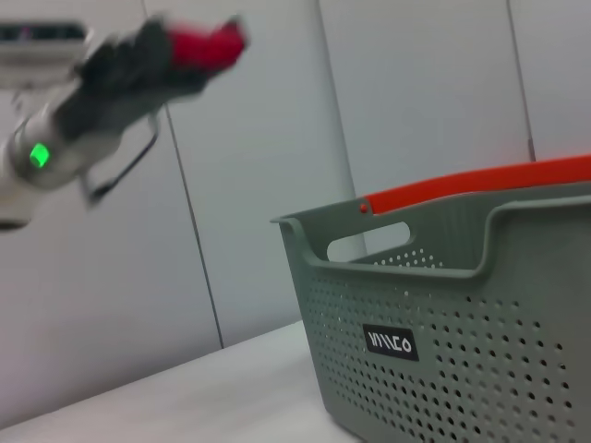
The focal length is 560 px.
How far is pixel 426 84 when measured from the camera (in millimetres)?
711

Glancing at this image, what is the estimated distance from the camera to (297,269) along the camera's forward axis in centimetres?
49.4

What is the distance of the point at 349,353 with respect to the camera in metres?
0.447

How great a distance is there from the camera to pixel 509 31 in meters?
0.578

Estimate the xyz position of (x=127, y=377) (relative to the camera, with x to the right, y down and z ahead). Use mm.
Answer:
(-251, 222, 817)

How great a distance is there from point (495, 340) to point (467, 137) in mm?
395

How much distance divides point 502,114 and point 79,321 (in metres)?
0.614

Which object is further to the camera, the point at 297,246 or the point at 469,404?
the point at 297,246

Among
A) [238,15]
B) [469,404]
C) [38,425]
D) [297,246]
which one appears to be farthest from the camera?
[238,15]

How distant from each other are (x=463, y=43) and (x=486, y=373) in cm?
43.7

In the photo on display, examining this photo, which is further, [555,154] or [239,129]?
[239,129]

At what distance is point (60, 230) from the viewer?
779 mm

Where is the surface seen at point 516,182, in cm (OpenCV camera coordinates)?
(21.8, -4.3, 57.1)

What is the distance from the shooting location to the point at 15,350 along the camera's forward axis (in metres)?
0.751

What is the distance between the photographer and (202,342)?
0.867m

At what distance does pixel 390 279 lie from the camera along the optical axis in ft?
1.221

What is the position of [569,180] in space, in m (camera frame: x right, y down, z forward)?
(0.248, -0.041, 0.522)

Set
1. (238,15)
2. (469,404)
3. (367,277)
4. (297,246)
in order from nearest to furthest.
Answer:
(469,404) → (367,277) → (297,246) → (238,15)

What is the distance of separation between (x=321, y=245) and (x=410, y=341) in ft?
0.669

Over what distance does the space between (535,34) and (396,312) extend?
34.0 centimetres

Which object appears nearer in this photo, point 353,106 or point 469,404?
point 469,404

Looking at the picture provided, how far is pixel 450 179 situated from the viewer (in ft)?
2.053

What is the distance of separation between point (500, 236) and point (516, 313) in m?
0.043
